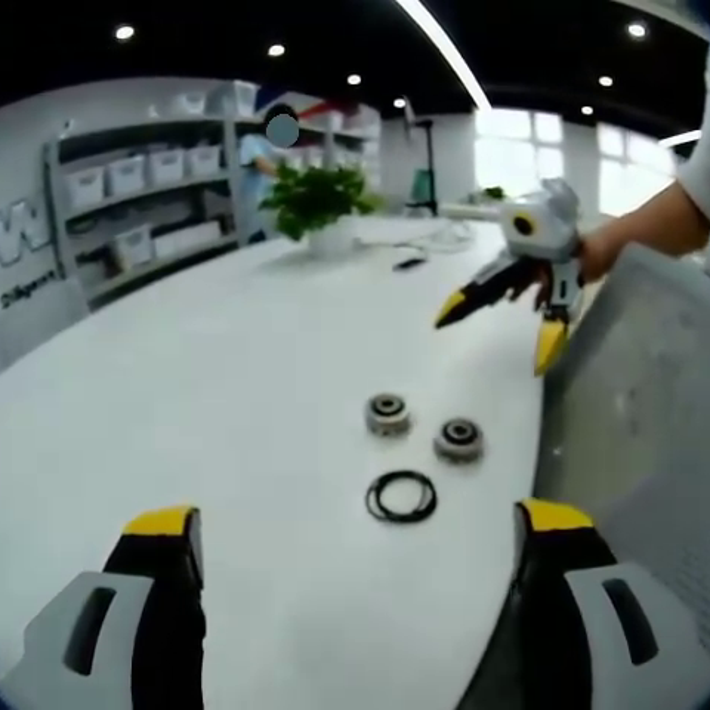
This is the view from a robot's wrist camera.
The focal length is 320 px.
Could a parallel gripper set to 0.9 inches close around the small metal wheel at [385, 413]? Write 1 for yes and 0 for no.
0
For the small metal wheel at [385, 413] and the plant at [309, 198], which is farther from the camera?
the plant
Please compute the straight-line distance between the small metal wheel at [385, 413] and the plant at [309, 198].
roughly 73.9 centimeters
